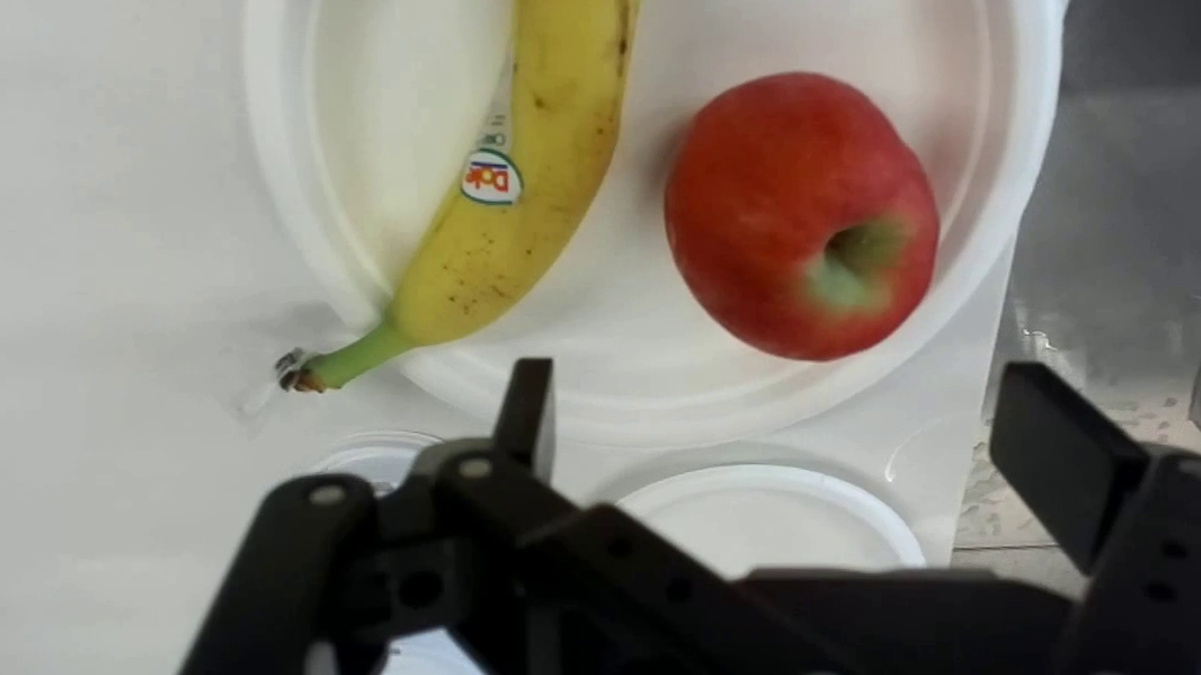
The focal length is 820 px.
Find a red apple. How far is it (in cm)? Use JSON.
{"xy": [793, 212], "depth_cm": 19.3}
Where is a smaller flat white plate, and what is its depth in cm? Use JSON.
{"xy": [770, 518], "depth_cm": 31.9}
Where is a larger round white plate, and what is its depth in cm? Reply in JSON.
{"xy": [402, 135], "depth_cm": 24.2}
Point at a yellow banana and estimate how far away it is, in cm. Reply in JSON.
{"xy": [558, 135], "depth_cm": 21.5}
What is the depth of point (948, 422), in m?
0.29
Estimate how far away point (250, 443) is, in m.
0.31
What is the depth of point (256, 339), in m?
0.28
